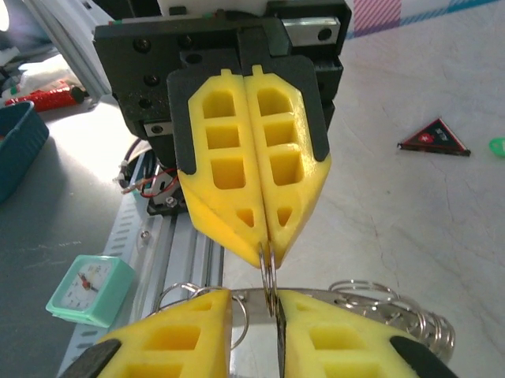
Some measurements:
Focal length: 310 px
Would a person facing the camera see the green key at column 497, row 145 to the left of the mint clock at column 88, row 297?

Yes.

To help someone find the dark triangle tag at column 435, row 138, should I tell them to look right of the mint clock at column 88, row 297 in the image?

Yes.

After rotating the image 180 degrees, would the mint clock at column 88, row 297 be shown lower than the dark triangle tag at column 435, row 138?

No.

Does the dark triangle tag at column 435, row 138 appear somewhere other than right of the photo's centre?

No.

